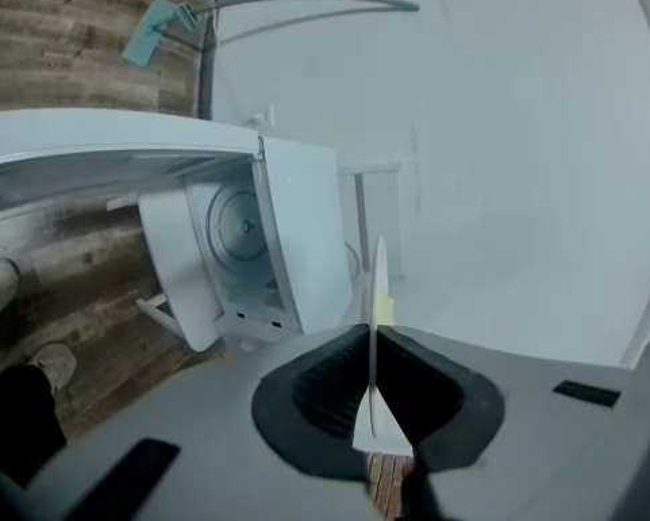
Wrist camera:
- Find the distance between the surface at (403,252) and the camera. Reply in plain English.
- The estimated depth of the surface at (403,252) from the camera is 57.4 cm.
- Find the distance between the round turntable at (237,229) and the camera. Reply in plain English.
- The estimated depth of the round turntable at (237,229) from the camera is 50.5 cm.
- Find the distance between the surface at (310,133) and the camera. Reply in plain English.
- The estimated depth of the surface at (310,133) from the camera is 56.6 cm.
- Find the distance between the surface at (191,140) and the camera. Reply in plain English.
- The estimated depth of the surface at (191,140) from the camera is 17.7 cm.
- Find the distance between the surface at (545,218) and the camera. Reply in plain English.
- The estimated depth of the surface at (545,218) from the camera is 37.5 cm.
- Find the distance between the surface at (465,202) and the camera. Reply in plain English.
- The estimated depth of the surface at (465,202) from the camera is 46.4 cm.
